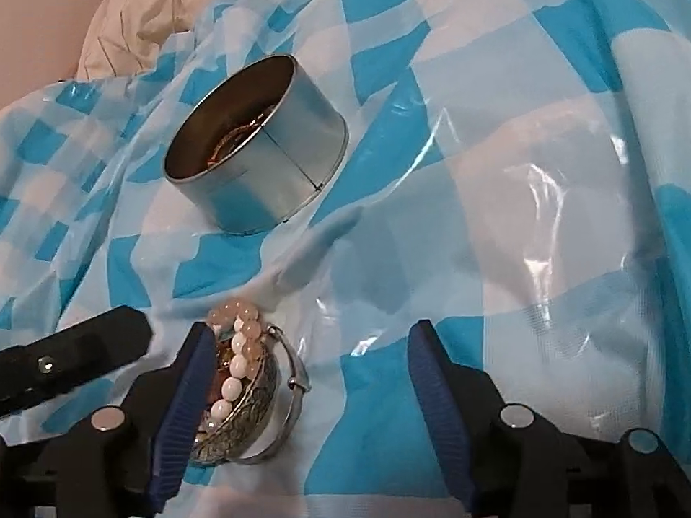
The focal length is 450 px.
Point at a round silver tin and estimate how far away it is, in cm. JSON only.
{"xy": [255, 143], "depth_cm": 20.3}
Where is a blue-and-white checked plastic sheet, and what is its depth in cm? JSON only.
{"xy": [634, 100], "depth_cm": 9.2}
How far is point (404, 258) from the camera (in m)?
0.144
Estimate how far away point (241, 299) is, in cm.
19.6
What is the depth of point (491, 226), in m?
0.126
